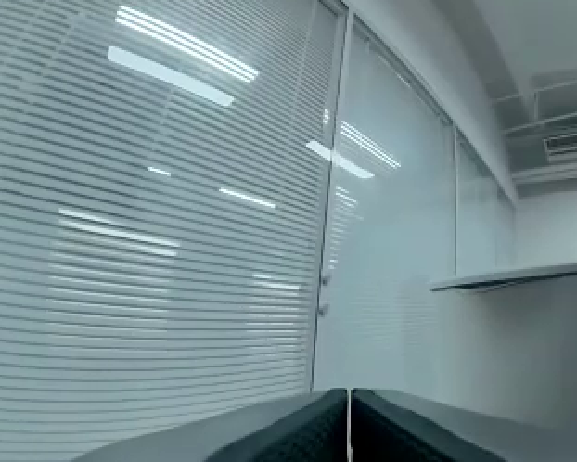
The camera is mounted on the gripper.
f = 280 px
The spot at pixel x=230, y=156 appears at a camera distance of 0.77 metres.
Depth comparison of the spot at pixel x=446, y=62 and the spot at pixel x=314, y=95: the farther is the spot at pixel x=446, y=62.
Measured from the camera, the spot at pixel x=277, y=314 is 0.79 metres away.
